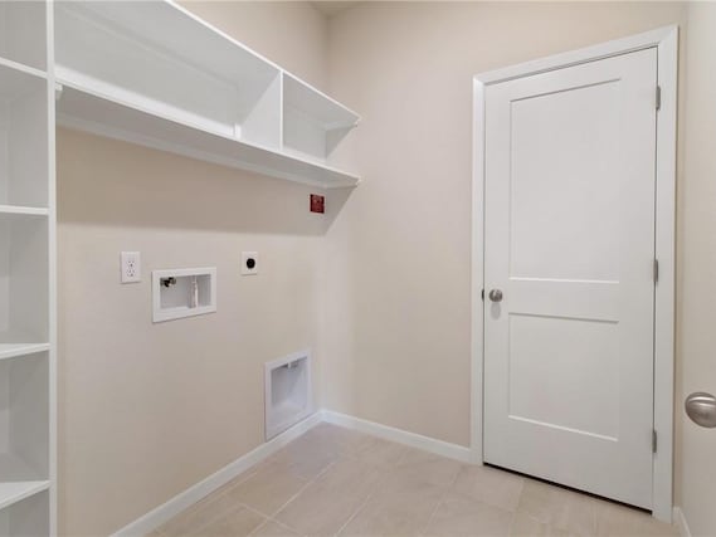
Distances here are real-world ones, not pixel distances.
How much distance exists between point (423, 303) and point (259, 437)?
1.22 metres

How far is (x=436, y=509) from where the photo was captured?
1.79 m

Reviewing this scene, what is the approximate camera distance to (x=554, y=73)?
6.19 ft

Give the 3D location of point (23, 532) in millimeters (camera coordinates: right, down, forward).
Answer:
(-960, 757, 1063)

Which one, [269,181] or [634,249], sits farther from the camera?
[269,181]

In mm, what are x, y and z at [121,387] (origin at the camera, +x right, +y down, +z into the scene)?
(-945, 477, 1492)

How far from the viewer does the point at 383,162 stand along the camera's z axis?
2387mm

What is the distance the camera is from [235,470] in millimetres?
1992

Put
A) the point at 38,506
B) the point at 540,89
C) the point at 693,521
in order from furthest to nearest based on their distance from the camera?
the point at 540,89 → the point at 693,521 → the point at 38,506

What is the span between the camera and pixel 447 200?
219cm

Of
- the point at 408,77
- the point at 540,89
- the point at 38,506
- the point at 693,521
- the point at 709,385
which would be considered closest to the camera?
the point at 38,506

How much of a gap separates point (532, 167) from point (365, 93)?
1.15 metres

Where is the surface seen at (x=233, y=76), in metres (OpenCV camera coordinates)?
(-0.60, -0.92, 1.80)

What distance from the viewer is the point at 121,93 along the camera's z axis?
4.74ft

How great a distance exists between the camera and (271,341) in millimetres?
2226

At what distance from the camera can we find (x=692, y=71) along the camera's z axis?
60.7 inches

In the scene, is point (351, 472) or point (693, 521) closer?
point (693, 521)

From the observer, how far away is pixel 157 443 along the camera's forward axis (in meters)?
1.63

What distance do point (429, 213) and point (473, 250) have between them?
34cm

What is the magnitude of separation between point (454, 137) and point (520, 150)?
0.36 metres

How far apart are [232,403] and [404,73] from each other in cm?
213

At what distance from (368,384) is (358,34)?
90.0 inches
